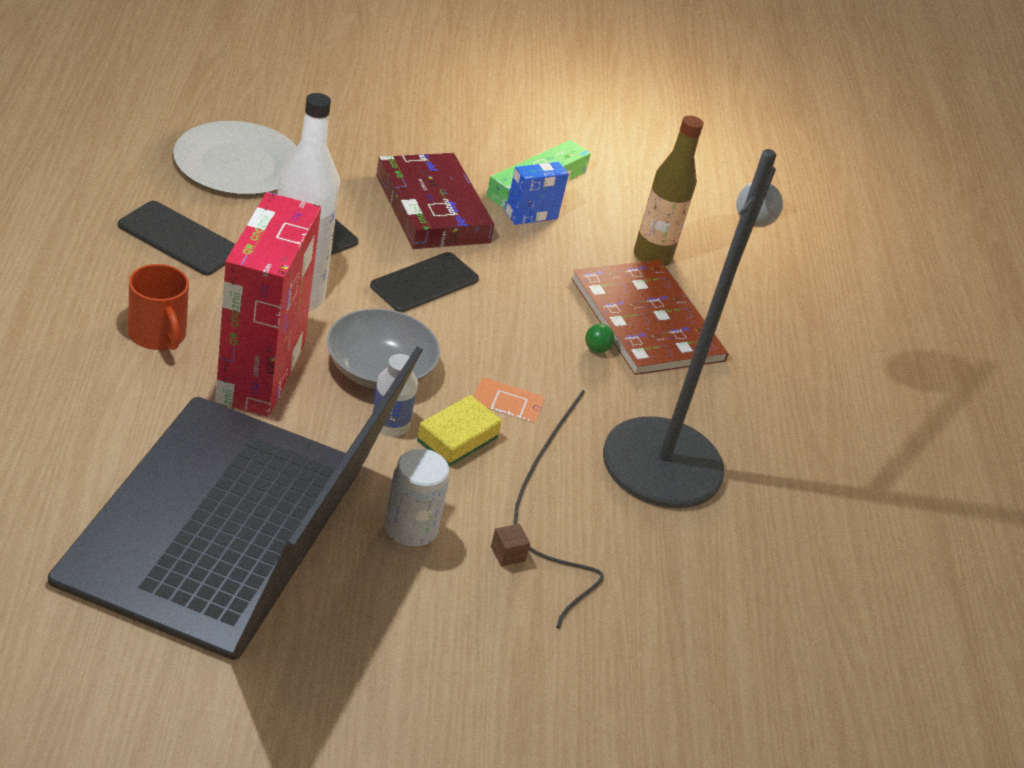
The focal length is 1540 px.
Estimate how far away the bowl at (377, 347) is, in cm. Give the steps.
Actual size ~ 13.8 cm
Edge pixels: (330, 355), (436, 338)
Size in the image = sqrt((436 - 330)**2 + (355 - 338)**2) = 107 px
Depth = focal length * actual size / size in the image = 1540 * 13.8 / 107 = 198.6 cm
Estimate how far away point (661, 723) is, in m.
1.629
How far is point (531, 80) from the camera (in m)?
2.580
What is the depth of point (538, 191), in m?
2.234
